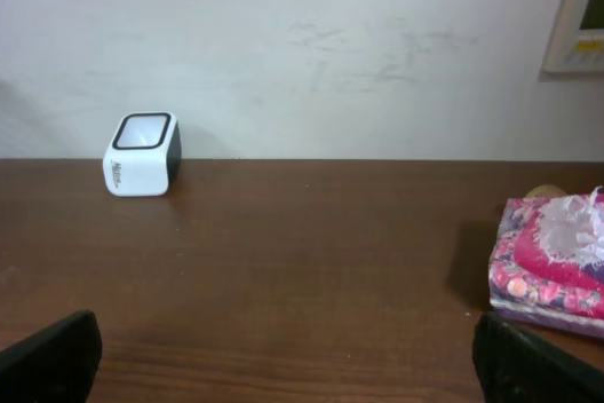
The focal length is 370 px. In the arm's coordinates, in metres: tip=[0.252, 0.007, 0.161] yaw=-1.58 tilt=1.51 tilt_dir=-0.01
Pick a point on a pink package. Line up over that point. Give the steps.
Pink package: at (572, 255)
Spot straight below the gripper: below the image
Error right in the image ≈ 0.218 m
Error up in the image ≈ 0.160 m
Image right, in the arm's axes = (cos(yaw), sin(yaw)) = (cos(-1.58), sin(-1.58)) = (-0.009, -1.000)
Image up, in the arm's axes = (-sin(yaw), cos(yaw)) = (1.000, -0.009)
Move = error right × image right + error up × image up = 0.218 × (-0.009, -1.000) + 0.160 × (1.000, -0.009) = (0.158, -0.219) m
Target = tip + move = (0.252, 0.007) + (0.158, -0.219) = (0.410, -0.212) m
Length of the move = √(0.158² + (-0.219)²) = 0.270 m
Lined up already (within 0.02 m)? 0.270 ≥ 0.02, so no
